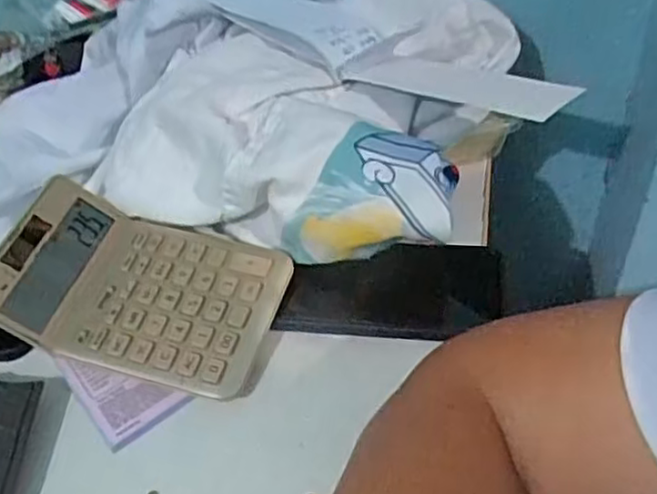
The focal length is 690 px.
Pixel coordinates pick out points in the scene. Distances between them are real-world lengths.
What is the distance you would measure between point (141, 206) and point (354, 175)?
15.9cm

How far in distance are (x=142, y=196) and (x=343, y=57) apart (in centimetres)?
17.1

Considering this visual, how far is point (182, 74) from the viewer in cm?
49.6

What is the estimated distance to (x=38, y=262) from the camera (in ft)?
1.39

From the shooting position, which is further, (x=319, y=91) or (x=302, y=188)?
(x=319, y=91)

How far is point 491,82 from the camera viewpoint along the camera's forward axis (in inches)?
17.69

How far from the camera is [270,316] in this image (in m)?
0.41

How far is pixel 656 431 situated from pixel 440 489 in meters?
0.09

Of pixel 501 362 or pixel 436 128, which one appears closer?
pixel 501 362

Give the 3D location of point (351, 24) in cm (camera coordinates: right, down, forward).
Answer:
(1.7, -16.5, 51.3)

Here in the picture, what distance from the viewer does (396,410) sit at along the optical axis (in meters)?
0.31

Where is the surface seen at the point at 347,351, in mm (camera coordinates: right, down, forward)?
(11, 63, 417)

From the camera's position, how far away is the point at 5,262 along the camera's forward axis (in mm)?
411

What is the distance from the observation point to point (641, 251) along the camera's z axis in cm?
59.7

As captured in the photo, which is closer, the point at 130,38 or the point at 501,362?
the point at 501,362

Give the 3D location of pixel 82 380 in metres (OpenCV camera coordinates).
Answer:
(-0.147, 0.080, 0.403)

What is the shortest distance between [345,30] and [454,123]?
0.10 meters

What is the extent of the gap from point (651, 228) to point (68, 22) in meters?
0.52

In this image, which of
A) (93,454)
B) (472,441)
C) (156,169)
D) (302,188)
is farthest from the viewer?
(156,169)

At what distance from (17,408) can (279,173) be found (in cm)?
20.4

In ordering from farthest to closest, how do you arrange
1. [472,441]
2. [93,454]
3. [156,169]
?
[156,169], [93,454], [472,441]

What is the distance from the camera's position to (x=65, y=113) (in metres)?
0.52

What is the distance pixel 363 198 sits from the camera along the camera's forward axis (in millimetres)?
400
